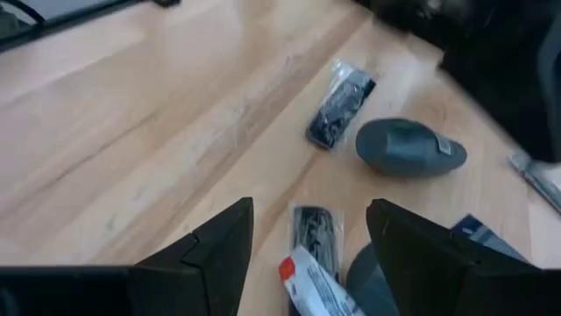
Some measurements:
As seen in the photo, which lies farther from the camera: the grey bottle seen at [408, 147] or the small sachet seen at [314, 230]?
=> grey bottle
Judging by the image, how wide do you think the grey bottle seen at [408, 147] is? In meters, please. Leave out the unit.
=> 0.043
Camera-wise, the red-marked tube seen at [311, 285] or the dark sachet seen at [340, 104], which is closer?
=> red-marked tube
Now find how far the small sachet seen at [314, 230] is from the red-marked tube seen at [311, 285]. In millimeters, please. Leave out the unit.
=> 43
